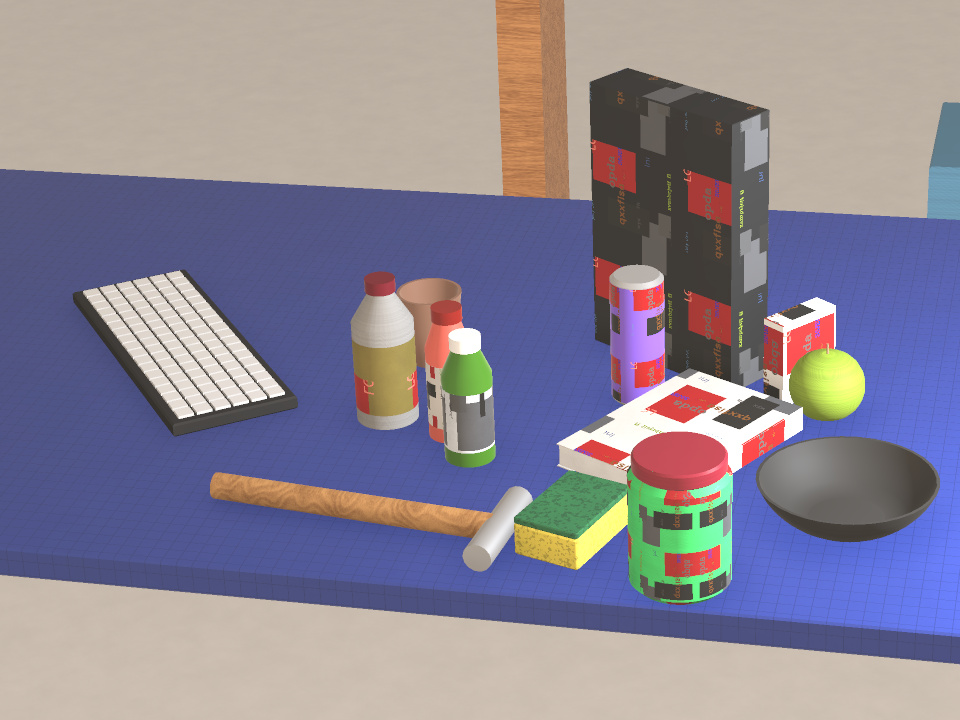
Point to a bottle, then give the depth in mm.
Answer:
[384,357], 2403 mm

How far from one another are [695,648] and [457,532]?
60.69 inches

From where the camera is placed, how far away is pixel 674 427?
7.762 ft

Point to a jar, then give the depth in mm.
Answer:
(679, 518), 2082 mm

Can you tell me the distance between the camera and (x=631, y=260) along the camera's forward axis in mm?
2517

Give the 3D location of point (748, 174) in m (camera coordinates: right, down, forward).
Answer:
(0.257, -0.178, 2.390)

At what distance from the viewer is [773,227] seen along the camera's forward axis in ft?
9.341

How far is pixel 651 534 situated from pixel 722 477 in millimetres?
77

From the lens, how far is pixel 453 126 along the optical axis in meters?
5.720

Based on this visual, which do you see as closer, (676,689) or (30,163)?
(676,689)

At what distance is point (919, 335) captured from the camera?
2578 mm

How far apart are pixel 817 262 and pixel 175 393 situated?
0.741m

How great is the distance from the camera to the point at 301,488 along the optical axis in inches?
89.97

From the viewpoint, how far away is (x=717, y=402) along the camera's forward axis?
7.902ft

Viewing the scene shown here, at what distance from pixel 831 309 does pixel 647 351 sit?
0.186m

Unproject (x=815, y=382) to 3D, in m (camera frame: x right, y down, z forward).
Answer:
(0.320, 0.021, 2.379)

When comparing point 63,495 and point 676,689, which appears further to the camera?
point 676,689

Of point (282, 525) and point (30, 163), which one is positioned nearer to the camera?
point (282, 525)

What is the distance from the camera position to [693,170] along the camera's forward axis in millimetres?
2408
